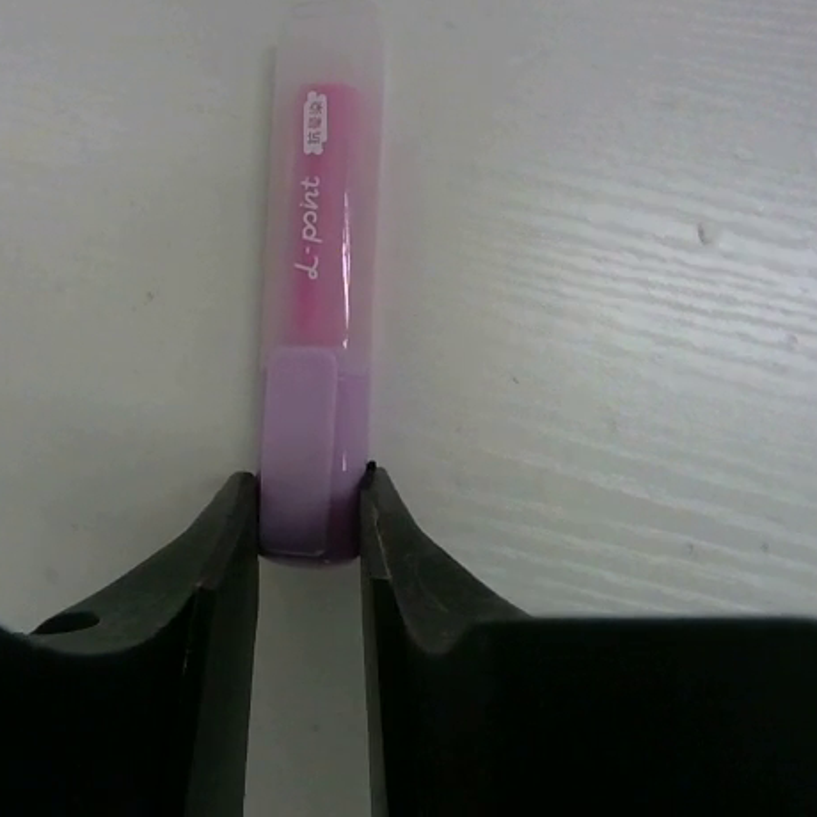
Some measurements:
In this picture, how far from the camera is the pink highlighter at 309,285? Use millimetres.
148 millimetres.
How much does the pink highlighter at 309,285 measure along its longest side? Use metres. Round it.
0.12 metres.
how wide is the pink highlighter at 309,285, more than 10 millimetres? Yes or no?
Yes.
